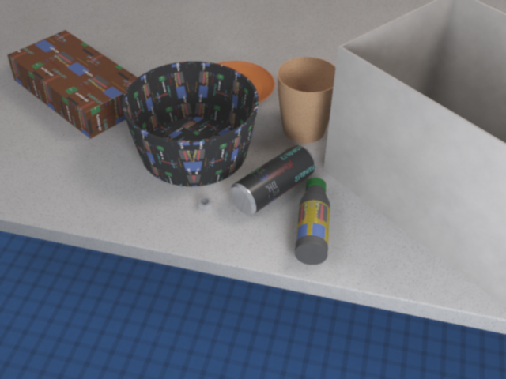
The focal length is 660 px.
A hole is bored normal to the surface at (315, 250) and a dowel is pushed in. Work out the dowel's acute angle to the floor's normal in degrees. 90
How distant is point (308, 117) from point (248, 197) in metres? 0.187
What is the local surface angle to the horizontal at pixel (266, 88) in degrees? 23
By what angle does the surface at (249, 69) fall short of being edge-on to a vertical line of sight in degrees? 65
